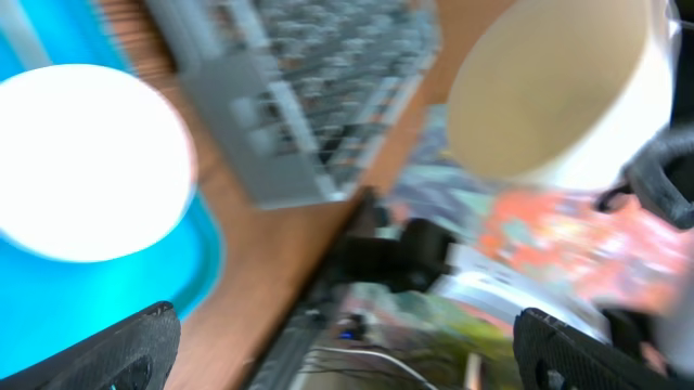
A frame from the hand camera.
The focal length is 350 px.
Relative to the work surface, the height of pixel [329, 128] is 3.6 cm.
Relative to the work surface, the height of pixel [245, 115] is 5.3 cm.
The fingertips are 24.3 cm off the work surface.
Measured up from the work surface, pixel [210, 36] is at 5.7 cm.
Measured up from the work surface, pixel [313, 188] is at 8.5 cm.
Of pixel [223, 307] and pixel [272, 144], pixel [272, 144] is higher.
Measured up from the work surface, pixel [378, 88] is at 5.6 cm.
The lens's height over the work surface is 29.6 cm.
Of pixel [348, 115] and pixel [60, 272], pixel [348, 115] is higher.
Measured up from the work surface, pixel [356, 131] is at 6.6 cm.
